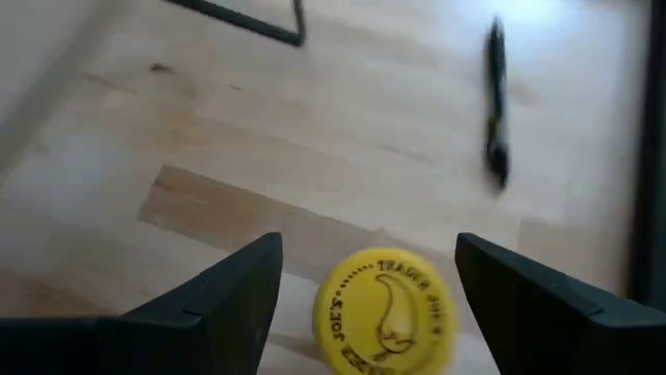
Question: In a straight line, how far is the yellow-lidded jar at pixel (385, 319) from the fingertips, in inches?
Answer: 1.0

